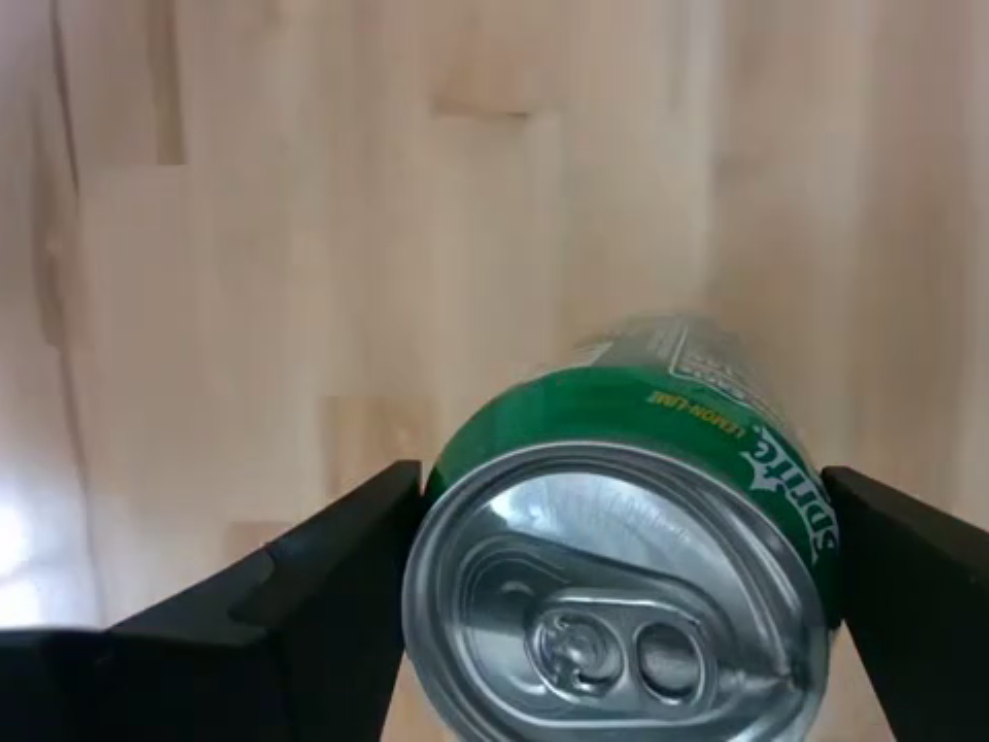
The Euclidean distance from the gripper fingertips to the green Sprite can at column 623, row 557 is 27 mm.
